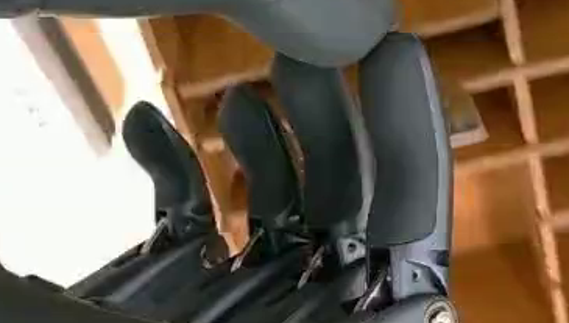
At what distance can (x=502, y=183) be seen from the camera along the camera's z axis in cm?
26.5

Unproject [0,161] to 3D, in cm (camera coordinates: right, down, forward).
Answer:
(-12.7, 0.1, 33.0)

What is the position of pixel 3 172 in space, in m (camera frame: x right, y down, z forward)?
(-0.128, 0.006, 0.335)

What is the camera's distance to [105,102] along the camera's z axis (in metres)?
0.335

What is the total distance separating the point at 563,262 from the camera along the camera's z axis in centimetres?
26.2

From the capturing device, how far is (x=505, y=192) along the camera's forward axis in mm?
268

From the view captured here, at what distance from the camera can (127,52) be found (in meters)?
0.330

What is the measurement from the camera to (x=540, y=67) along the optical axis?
0.638ft

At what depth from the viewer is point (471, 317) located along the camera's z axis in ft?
0.878

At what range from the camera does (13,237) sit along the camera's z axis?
1.220 feet

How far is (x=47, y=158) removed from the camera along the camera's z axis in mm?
329
